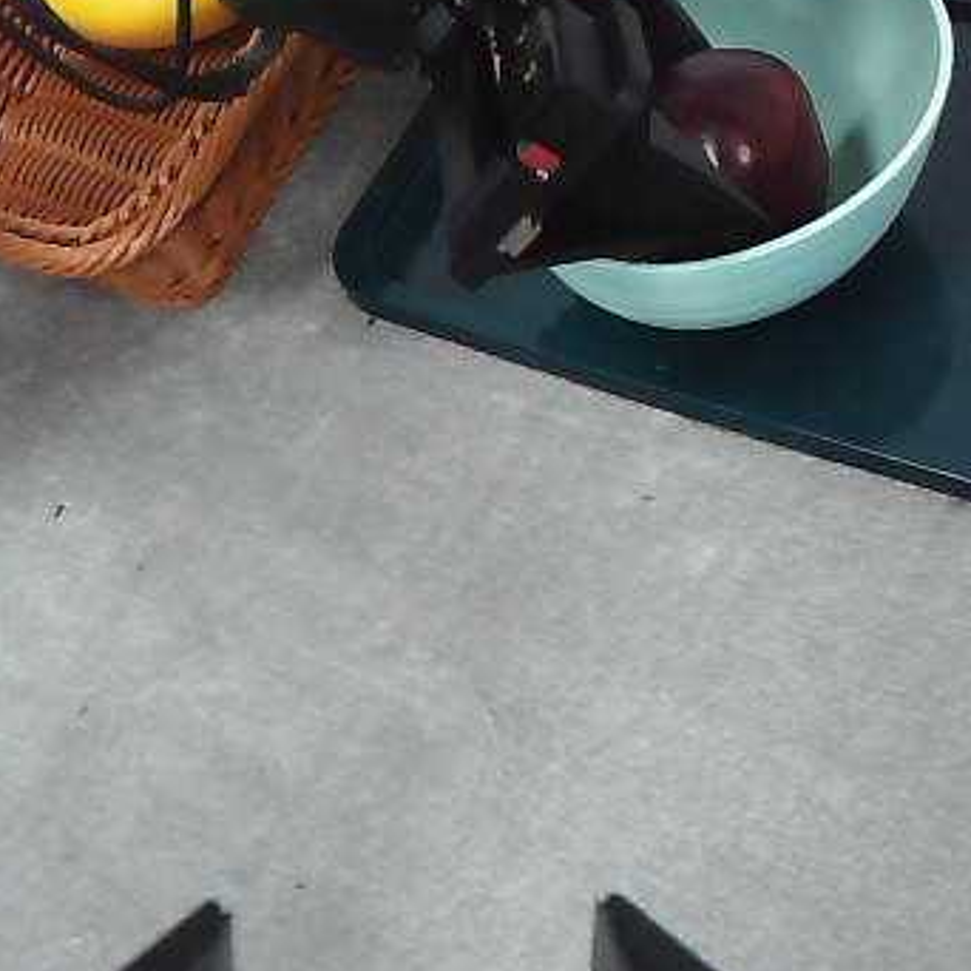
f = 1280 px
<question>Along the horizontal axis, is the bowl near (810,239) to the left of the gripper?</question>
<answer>nope</answer>
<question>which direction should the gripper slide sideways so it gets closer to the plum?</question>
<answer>right</answer>
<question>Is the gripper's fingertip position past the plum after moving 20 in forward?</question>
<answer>yep</answer>
